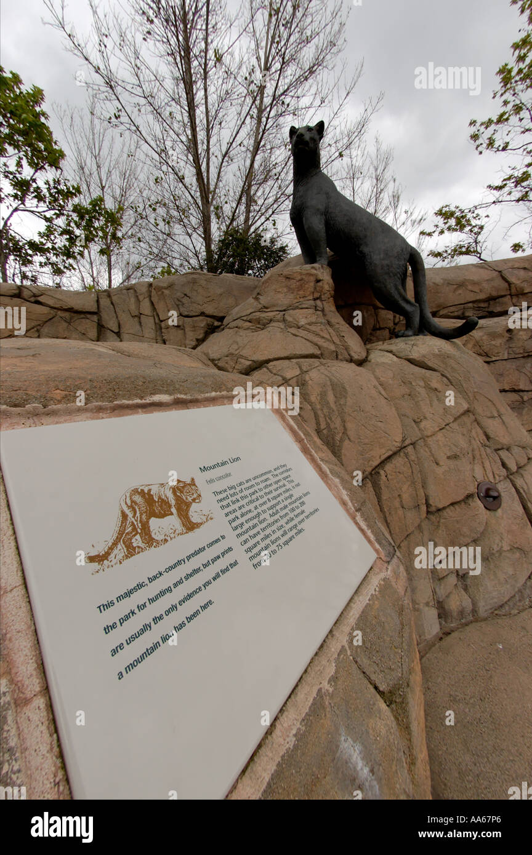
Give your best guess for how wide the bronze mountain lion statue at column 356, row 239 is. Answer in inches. 16.8 inches
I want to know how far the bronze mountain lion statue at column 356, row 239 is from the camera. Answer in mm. 1939 millimeters
